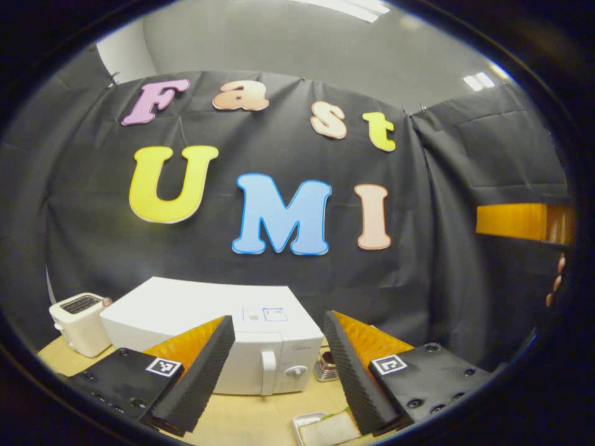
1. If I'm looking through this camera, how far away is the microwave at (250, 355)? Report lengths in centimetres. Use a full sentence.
From where the picture was taken, the microwave at (250, 355) is about 26.5cm away.
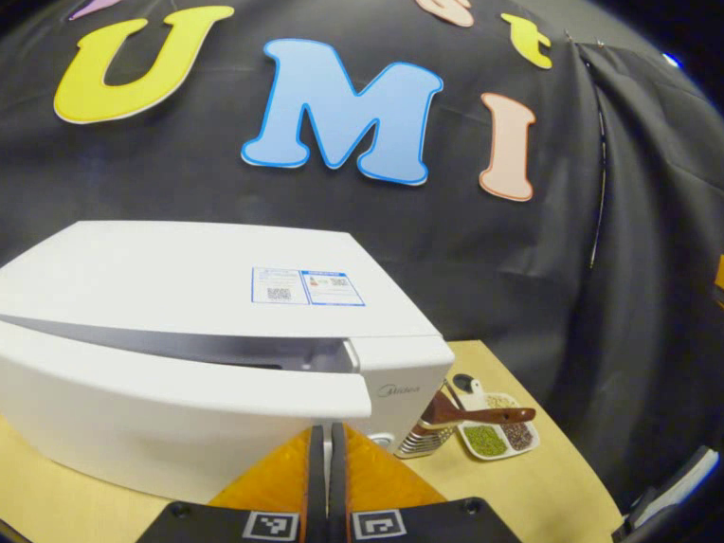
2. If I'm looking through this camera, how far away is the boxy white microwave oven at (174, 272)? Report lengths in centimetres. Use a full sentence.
From where the picture was taken, the boxy white microwave oven at (174, 272) is about 23.1cm away.
